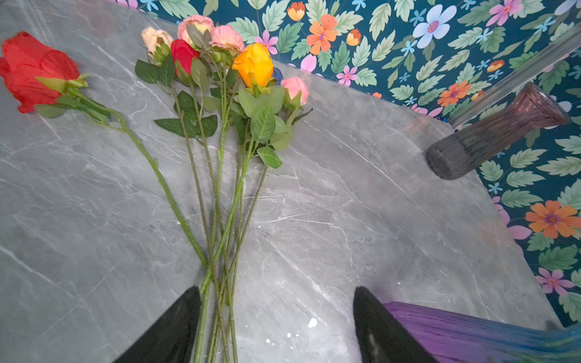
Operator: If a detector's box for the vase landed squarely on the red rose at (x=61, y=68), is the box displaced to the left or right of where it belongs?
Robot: Left
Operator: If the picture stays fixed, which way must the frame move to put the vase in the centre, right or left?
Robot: Right
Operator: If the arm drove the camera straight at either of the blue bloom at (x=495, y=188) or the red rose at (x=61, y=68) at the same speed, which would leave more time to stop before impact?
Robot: The blue bloom
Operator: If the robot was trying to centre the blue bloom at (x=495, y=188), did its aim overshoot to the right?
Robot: No
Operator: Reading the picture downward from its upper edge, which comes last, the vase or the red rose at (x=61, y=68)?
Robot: The vase
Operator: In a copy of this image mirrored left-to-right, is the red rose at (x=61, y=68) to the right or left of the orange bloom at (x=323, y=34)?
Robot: Right
